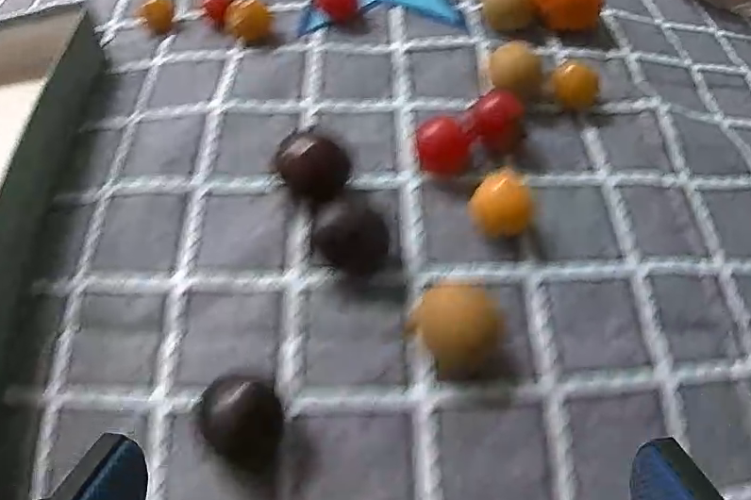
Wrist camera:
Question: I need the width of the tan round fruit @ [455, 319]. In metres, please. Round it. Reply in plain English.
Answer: Width-wise, the tan round fruit @ [455, 319] comes in at 0.02 m.

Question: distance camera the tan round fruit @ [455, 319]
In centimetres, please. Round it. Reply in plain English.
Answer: Relative to the camera, the tan round fruit @ [455, 319] sits at a depth of 16 cm.

